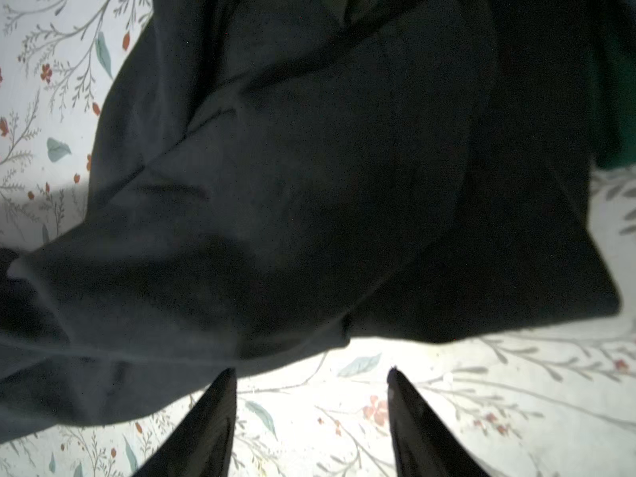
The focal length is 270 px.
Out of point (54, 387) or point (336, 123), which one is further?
point (54, 387)

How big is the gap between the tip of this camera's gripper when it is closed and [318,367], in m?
0.055

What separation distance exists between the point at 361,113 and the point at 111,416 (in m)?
0.217

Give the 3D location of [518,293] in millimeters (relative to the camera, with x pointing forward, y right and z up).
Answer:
(96, 71, -18)

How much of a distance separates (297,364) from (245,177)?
0.335 feet

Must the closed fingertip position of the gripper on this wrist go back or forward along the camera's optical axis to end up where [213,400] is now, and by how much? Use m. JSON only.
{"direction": "back", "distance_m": 0.018}

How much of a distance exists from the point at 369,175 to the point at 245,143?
48mm

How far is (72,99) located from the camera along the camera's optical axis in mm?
192

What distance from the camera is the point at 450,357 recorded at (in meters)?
0.122

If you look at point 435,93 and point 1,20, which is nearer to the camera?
point 435,93

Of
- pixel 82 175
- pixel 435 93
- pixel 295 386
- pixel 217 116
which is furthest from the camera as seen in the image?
pixel 82 175

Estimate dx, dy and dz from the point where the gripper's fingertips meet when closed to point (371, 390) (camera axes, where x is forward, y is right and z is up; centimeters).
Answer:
(4.3, 3.0, -2.3)

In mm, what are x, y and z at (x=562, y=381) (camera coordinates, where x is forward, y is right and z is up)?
(109, 96, -52)

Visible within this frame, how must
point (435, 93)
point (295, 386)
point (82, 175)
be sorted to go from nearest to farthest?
point (435, 93) → point (295, 386) → point (82, 175)

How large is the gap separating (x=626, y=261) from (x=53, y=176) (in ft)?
1.145

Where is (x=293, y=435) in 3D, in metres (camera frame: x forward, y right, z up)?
(0.159, -0.015, -0.108)

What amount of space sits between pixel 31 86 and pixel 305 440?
1.054 ft

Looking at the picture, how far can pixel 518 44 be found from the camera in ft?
0.312

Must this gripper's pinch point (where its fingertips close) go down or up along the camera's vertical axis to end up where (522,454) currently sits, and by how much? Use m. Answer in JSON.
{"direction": "down", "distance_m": 0.037}

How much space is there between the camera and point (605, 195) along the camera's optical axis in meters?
0.096

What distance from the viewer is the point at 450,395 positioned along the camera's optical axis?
0.124 m

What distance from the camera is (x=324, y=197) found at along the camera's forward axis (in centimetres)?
9.8

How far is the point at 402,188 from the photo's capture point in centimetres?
9.6

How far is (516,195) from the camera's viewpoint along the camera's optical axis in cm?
9.8

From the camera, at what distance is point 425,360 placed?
0.415 feet

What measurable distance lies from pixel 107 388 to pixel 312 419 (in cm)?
12.3
